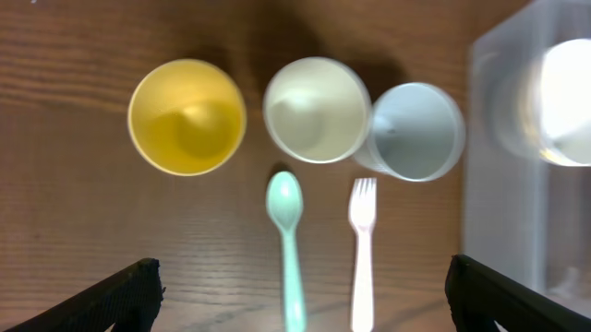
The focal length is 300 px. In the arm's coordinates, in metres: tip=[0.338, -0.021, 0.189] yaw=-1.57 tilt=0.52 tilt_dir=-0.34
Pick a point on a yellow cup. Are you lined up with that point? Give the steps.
Yellow cup: at (187, 112)
Where the gripper would land: (257, 208)
Error right in the image ≈ -0.066 m
Error up in the image ≈ 0.089 m
Image right, in the arm's axes = (cos(yaw), sin(yaw)) = (cos(-1.57), sin(-1.57)) = (0.001, -1.000)
Image up, in the arm's axes = (-sin(yaw), cos(yaw)) = (1.000, 0.001)
Move = error right · image right + error up · image up = -0.066 · (0.001, -1.000) + 0.089 · (1.000, 0.001) = (0.089, 0.066) m
New position = tip + move = (0.338, -0.021) + (0.089, 0.066) = (0.427, 0.045) m
Distance to move = √(0.089² + 0.066²) = 0.111 m
Lined up (within 0.02 m)? 0.111 ≥ 0.02, so no
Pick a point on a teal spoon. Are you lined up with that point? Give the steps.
Teal spoon: at (283, 192)
Where the gripper would land: (257, 208)
Error right in the image ≈ 0.024 m
Error up in the image ≈ 0.016 m
Image right, in the arm's axes = (cos(yaw), sin(yaw)) = (cos(-1.57), sin(-1.57)) = (0.001, -1.000)
Image up, in the arm's axes = (-sin(yaw), cos(yaw)) = (1.000, 0.001)
Move = error right · image right + error up · image up = 0.024 · (0.001, -1.000) + 0.016 · (1.000, 0.001) = (0.016, -0.024) m
New position = tip + move = (0.338, -0.021) + (0.016, -0.024) = (0.354, -0.045) m
Distance to move = √(0.016² + (-0.024)²) = 0.029 m
Lined up (within 0.02 m)? 0.029 ≥ 0.02, so no
